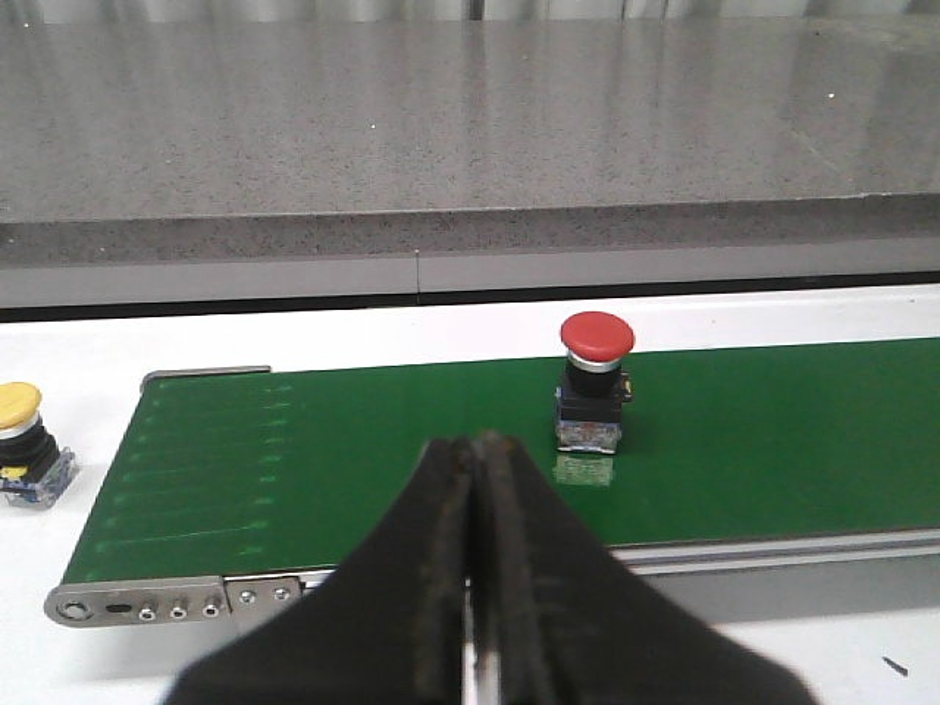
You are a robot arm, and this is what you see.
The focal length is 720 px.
* **depth at the yellow button at x=21, y=397:** 43 cm
* **the round red button at x=598, y=337 - width:** 4 cm
* **distance between the yellow button at x=21, y=397 and the round red button at x=598, y=337:** 34 cm
* **camera range to the round red button at x=598, y=337:** 37 cm
